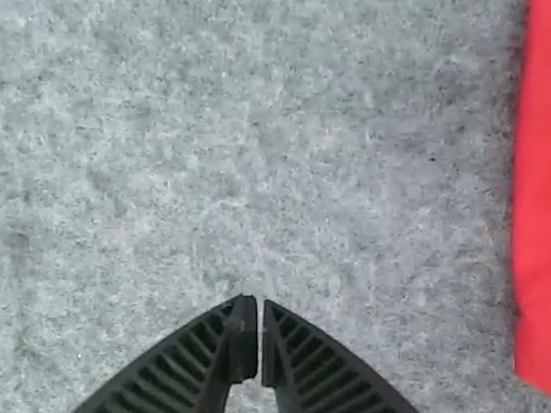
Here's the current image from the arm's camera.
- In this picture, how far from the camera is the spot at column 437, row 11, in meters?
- That's 0.201 m.
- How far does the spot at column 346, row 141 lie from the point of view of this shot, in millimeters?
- About 209 mm from the camera.
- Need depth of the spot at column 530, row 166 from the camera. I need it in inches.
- It's about 7.7 in away.
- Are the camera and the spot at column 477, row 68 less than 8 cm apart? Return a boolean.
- False
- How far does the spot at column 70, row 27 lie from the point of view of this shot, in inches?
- Around 8.1 in.
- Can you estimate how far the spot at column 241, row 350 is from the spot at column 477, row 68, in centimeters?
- Looks like 14.3 cm.
